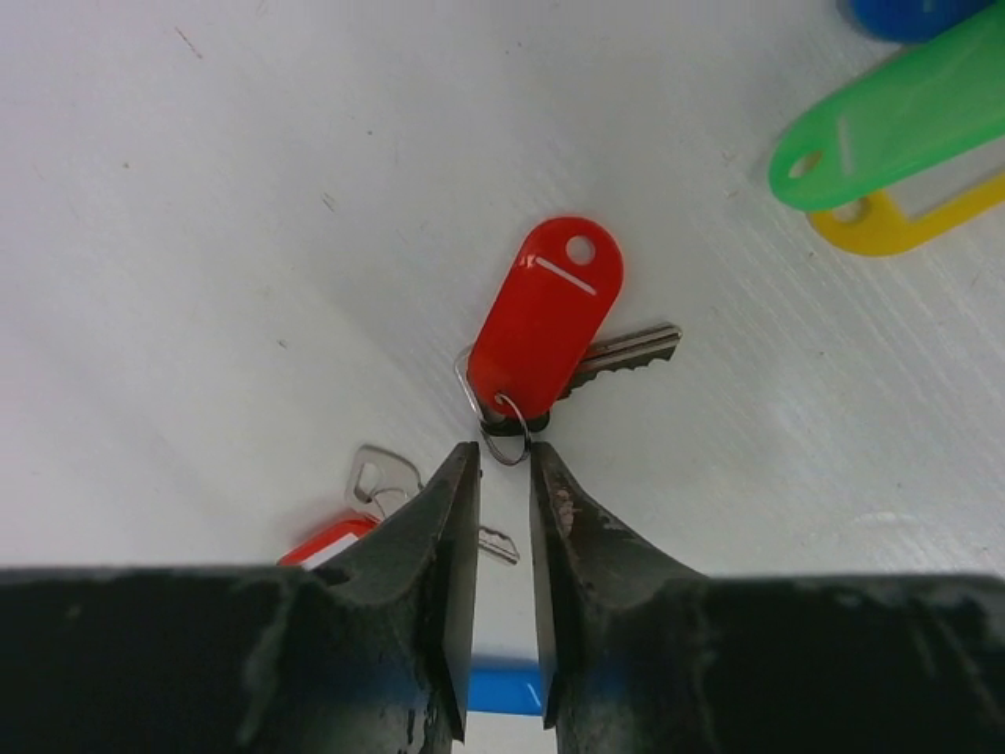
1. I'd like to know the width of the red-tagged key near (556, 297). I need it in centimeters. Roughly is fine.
2
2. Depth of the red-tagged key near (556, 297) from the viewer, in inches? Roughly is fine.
5
